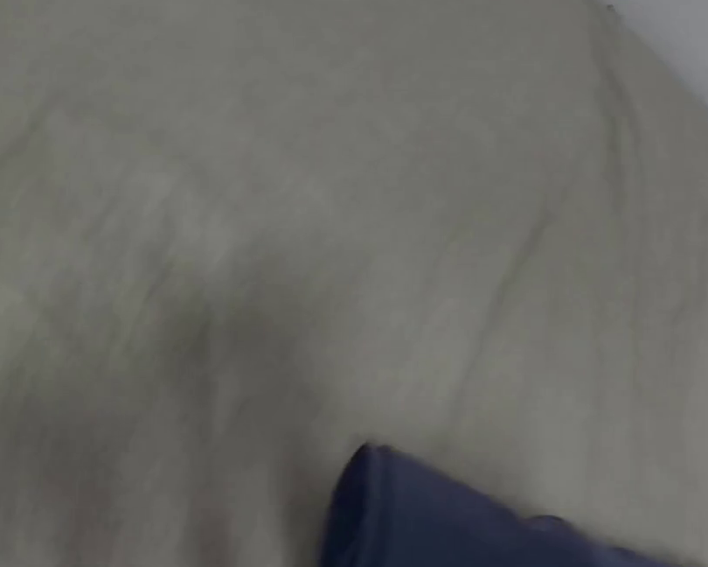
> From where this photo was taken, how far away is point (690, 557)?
0.205 meters
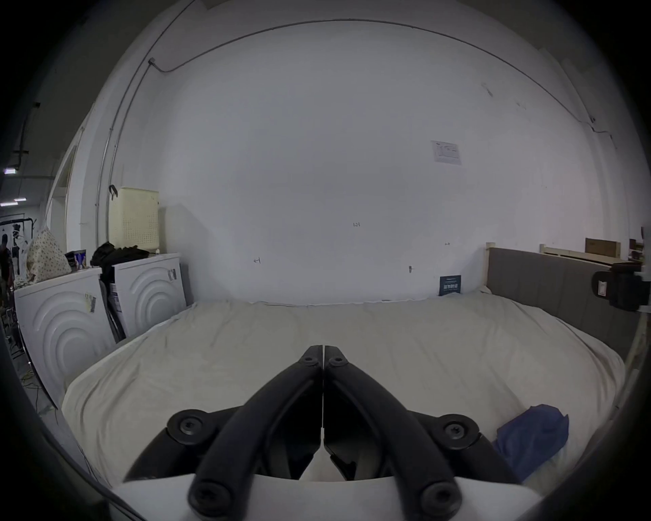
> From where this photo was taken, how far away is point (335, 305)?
0.976 meters
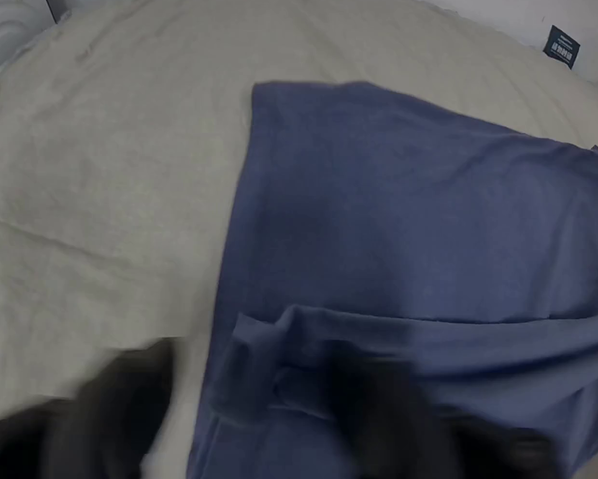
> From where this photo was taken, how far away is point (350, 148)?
0.200 meters
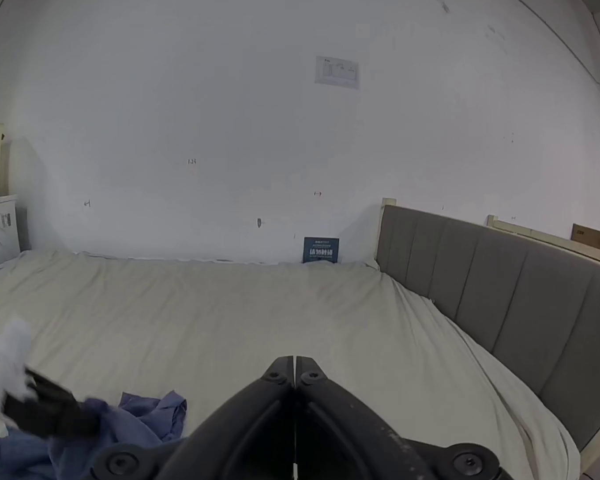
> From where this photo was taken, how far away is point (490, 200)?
1.340 meters
